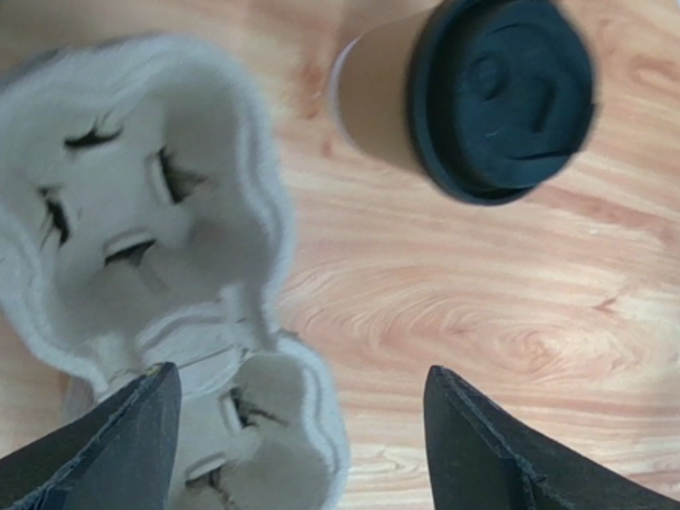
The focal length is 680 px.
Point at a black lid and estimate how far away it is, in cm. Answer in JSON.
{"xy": [501, 107], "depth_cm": 25.9}
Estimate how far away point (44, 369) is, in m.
0.304
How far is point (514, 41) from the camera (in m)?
0.254
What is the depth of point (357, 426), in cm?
40.1
